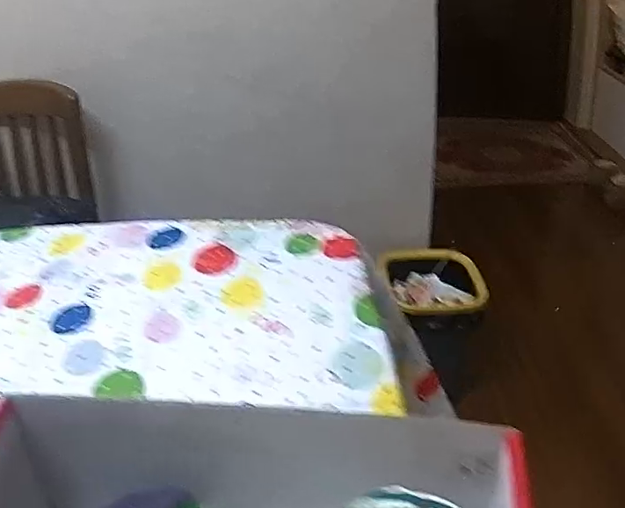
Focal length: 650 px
Depth reading at the balloon-print cloth located at 104,310? Give it in metres.
Answer: About 0.57 metres
delta depth pixel 587,163 vs pixel 343,460? Give it in metres.
Answer: About 2.32 metres
Pixel 121,80 is how far from the camera? Give it in metres.
Answer: About 1.27 metres
whats closer to the camera the bin located at 442,291 or pixel 55,294
Answer: Pixel 55,294
Which is further off, pixel 571,70 or pixel 232,468?
Answer: Pixel 571,70
What's the camera's distance to pixel 534,79? Give it in metres.
Answer: About 2.91 metres
